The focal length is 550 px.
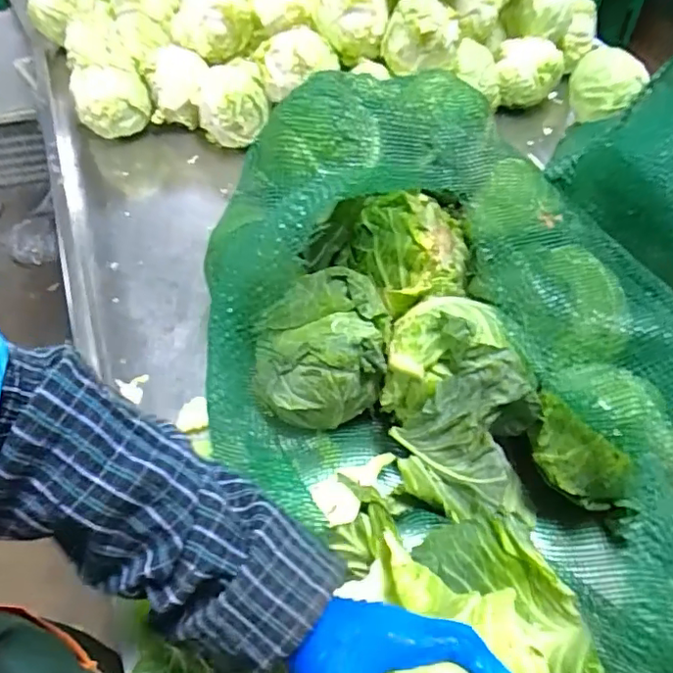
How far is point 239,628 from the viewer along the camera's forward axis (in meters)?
0.329

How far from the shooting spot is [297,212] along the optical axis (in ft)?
1.533

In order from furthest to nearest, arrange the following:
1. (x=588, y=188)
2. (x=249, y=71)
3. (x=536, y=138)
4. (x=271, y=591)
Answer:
(x=536, y=138), (x=249, y=71), (x=588, y=188), (x=271, y=591)

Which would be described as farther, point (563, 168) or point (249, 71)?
point (249, 71)

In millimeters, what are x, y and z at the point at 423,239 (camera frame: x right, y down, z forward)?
(98, -107, 622)

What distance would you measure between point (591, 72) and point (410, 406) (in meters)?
0.809

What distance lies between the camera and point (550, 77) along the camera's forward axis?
1.080 meters

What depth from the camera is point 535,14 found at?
1.083 meters

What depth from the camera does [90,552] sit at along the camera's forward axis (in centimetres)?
32.5

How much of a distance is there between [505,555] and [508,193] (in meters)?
0.422

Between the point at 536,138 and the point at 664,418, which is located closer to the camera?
the point at 664,418

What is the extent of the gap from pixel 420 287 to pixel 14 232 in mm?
1804

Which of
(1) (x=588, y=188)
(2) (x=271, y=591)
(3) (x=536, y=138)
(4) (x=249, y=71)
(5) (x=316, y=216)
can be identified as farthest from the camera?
(3) (x=536, y=138)

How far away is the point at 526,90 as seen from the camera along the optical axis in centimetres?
110.1

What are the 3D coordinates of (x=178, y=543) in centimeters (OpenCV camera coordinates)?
(-9.5, 12.5, 33.2)

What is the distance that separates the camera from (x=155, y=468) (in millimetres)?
330

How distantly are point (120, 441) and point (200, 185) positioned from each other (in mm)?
717

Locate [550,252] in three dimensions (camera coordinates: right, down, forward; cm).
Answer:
(23.7, -9.3, 60.9)

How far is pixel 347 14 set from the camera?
3.179 feet

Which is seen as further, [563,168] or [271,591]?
[563,168]

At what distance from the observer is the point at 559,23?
3.594ft

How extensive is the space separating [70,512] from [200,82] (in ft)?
2.839
